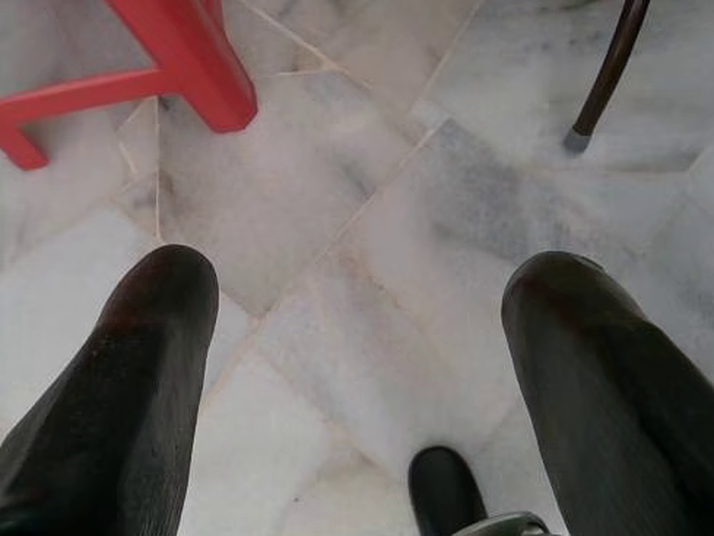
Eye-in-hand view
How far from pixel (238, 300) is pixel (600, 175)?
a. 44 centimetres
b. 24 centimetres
a
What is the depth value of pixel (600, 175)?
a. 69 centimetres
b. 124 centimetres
a
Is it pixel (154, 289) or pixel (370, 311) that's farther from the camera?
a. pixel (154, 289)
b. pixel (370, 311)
b
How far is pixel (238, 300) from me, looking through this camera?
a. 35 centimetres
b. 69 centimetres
b
